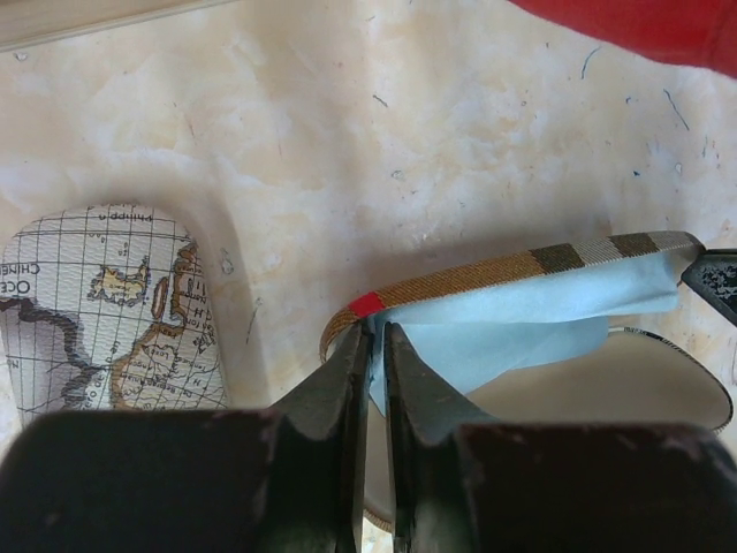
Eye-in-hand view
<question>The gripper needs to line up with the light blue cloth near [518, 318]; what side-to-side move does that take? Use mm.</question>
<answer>52mm right.</answer>
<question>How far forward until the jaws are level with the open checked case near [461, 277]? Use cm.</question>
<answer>Roughly 1.8cm.</answer>
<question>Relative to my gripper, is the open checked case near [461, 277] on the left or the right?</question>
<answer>Right!</answer>
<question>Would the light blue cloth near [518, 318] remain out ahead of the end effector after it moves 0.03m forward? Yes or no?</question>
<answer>no</answer>
